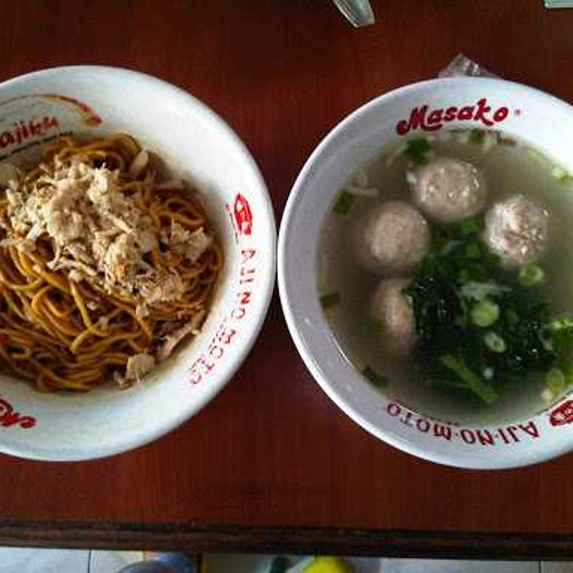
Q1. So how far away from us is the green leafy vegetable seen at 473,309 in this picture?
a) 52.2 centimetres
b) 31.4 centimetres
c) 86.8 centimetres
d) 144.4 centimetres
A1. a

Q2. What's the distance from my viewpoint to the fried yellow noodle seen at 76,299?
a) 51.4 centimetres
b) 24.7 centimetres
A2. a

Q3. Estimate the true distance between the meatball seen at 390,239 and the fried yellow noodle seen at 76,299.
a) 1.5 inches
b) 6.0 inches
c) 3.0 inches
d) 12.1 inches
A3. b

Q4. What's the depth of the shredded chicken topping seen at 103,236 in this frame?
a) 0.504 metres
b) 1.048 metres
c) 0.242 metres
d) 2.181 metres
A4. a

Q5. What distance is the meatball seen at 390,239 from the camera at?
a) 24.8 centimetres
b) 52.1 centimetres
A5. b

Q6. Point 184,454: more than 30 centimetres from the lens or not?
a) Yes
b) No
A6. a

